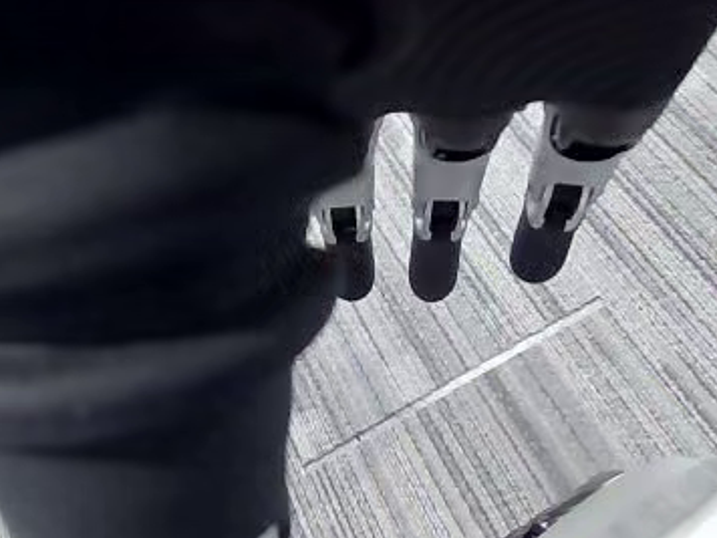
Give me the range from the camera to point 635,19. ~71 millimetres
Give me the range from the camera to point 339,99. ~61 millimetres
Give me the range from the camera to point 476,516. ~481 millimetres
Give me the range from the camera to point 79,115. ~47 millimetres
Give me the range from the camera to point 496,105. ~83 millimetres
